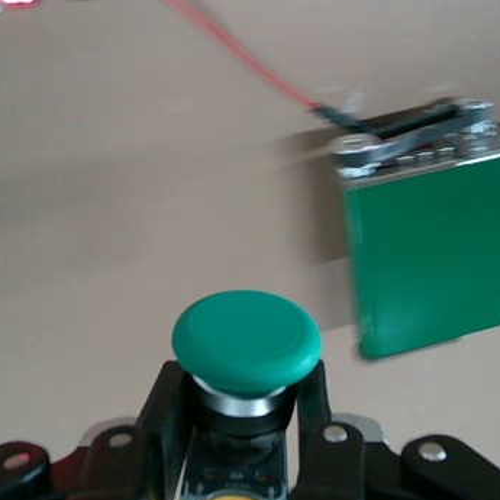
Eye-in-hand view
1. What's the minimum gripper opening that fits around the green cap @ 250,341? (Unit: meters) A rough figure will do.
0.04 meters.
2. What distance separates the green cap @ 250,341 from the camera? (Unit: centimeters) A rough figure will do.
14 centimeters.
